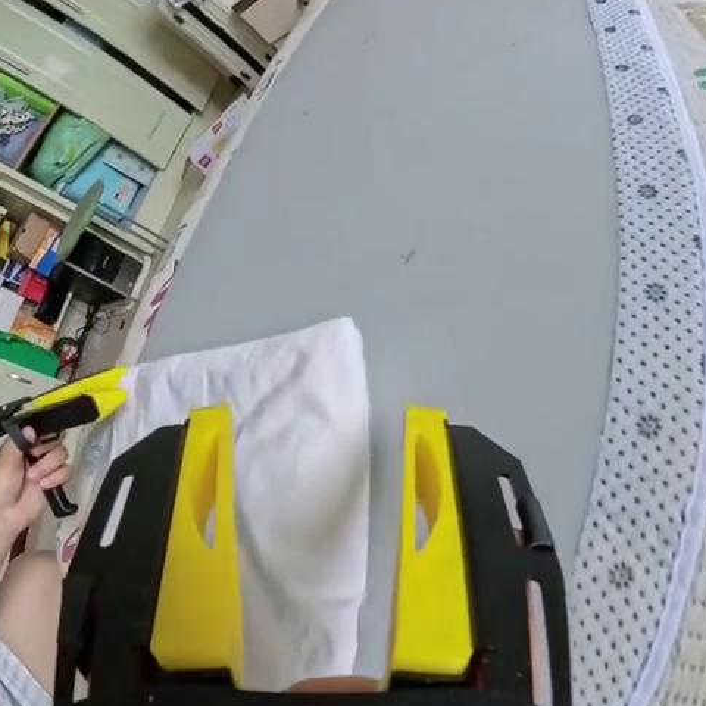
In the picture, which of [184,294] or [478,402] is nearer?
[478,402]

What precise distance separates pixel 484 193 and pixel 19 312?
2906 mm

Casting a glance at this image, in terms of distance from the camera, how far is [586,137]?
0.857 feet

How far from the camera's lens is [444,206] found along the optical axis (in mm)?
302

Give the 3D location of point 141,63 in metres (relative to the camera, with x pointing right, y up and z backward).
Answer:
(-1.318, 1.968, -2.214)

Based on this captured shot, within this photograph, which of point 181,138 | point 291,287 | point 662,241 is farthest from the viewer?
point 181,138

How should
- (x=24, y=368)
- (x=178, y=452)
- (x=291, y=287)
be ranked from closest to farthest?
1. (x=178, y=452)
2. (x=291, y=287)
3. (x=24, y=368)

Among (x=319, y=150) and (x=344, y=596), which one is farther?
(x=319, y=150)

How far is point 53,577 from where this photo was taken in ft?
1.48

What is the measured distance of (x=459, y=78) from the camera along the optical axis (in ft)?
1.18

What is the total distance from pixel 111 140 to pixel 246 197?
2494mm

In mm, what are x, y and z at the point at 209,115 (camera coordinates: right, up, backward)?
(-969, 1717, -2641)

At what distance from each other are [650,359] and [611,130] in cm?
18.5

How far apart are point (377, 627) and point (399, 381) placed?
146 mm

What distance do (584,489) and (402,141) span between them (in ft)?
1.08

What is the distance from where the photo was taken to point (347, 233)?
35.5 cm

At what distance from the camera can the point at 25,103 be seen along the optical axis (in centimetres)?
174.6

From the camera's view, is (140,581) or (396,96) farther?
(396,96)

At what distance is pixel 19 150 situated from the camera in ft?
5.86

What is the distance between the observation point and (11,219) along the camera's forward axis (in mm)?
2028

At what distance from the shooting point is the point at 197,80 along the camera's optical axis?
2545mm

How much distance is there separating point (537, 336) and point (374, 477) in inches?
4.89

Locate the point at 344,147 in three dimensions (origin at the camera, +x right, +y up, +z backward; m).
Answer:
(-0.006, 0.218, -0.421)
